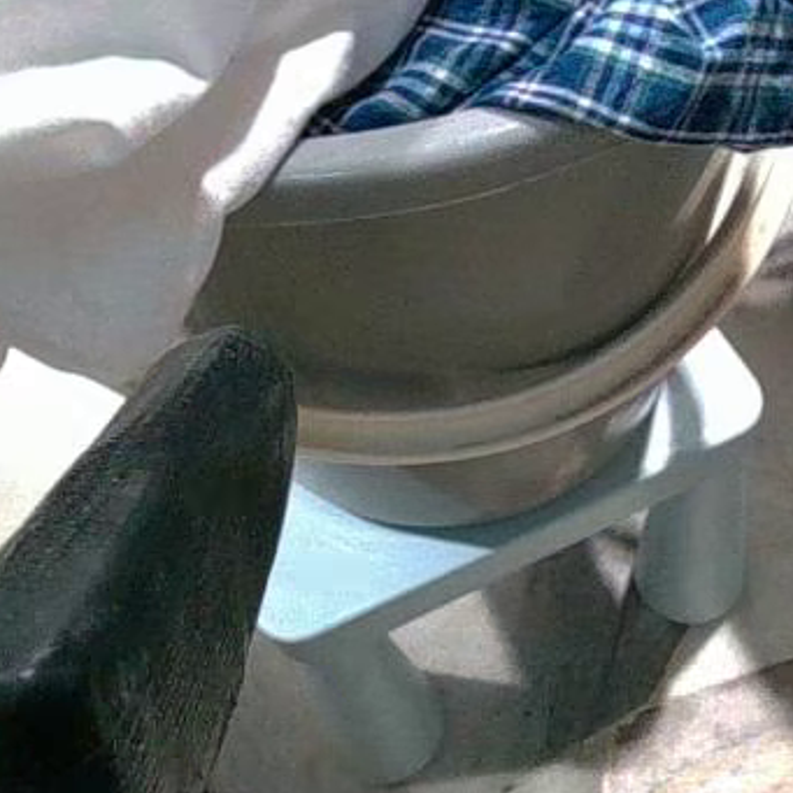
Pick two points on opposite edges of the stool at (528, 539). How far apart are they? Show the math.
Real size ≈ 26.8 cm
Endpoints: (297, 659), (754, 424)
Size in pixels = √((754 − 297)² + (659 − 424)²) = 514 px
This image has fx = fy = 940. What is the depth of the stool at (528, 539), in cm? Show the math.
Depth = focal length × real size ÷ size in pixels = 940 × 26.8 ÷ 514 = 49.0 cm
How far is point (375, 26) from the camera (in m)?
0.210
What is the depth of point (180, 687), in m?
0.070
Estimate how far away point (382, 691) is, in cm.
60.4
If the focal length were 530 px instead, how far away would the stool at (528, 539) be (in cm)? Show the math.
Depth = focal length × real size ÷ size in pixels = 530 × 26.8 ÷ 514 = 27.6 cm
